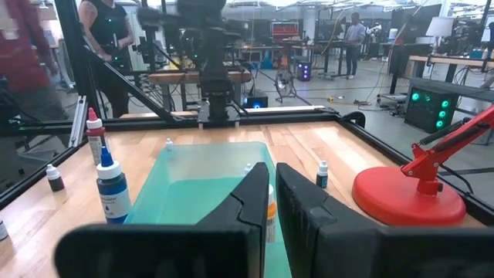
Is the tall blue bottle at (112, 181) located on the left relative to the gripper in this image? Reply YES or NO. YES
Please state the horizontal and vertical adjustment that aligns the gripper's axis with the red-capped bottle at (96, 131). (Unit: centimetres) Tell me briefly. Shift 23.8 centimetres to the left and 6.5 centimetres down.
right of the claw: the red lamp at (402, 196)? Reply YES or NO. YES
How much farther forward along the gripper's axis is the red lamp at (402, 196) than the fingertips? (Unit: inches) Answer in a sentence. Ignoring sideways offset, the red lamp at (402, 196) is ahead of the fingertips along the approach axis by 8.6 inches.
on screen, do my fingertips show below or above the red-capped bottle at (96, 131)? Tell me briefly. The fingertips appear below the red-capped bottle at (96, 131) in the image.
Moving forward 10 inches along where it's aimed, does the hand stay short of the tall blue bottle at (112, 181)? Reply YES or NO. NO
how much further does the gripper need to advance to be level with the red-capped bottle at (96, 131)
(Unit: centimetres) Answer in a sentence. In the gripper's forward direction, the gap from the tips to the red-capped bottle at (96, 131) measures 25.9 centimetres.
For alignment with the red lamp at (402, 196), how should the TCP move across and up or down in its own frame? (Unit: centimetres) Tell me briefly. Move 21.9 centimetres to the right and 15.2 centimetres down.
